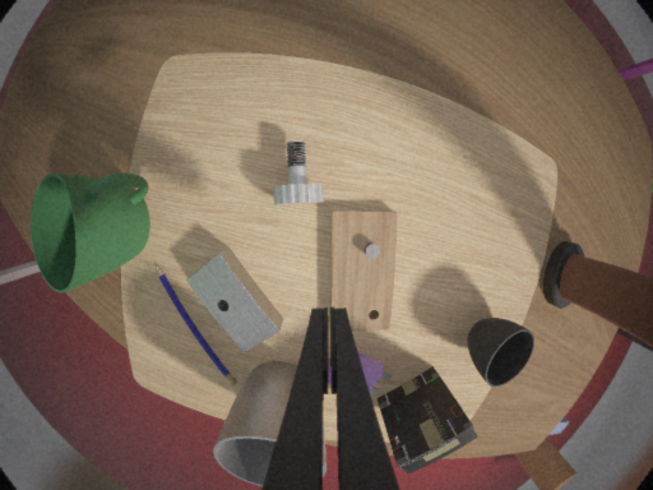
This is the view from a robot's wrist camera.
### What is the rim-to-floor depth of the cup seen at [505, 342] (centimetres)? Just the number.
5.2

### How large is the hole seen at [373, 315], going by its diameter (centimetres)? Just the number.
1.0

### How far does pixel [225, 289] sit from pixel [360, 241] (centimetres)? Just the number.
11.8

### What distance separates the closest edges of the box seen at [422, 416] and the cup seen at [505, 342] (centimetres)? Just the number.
3.4

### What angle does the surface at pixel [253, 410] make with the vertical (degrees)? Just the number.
1

